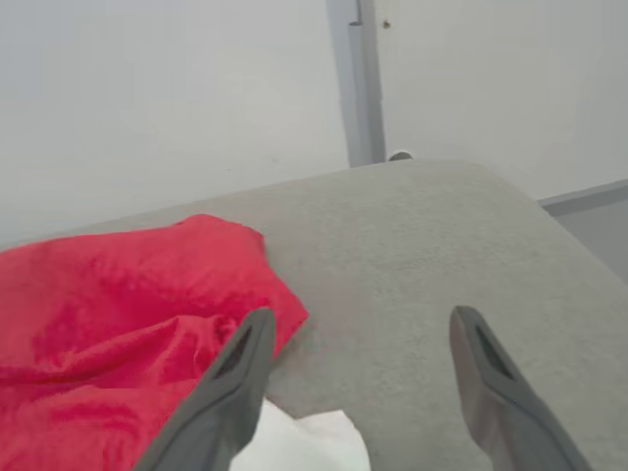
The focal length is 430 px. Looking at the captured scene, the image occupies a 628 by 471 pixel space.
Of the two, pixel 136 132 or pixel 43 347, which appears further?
pixel 136 132

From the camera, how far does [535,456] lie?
0.06 meters

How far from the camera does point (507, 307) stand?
0.27 meters

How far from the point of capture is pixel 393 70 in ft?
2.02

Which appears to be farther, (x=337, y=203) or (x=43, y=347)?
(x=337, y=203)

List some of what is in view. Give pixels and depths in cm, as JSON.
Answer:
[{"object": "red cloth", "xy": [14, 368], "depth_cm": 23.9}, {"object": "pale wall", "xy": [57, 63], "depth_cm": 47.7}]

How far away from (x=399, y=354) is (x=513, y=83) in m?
0.59

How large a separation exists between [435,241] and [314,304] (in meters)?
0.11

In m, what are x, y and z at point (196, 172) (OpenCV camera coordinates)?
(-0.152, -0.081, 0.576)

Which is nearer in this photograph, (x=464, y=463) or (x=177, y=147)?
(x=464, y=463)

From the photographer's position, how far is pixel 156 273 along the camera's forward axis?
268 mm

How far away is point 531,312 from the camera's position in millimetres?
262

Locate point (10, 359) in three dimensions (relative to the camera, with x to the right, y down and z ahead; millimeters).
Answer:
(-163, 67, 241)

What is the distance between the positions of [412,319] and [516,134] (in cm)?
58.6

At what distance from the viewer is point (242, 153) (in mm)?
577

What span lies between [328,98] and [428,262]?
0.33 m

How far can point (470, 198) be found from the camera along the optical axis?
379 mm

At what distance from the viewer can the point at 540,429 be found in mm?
65
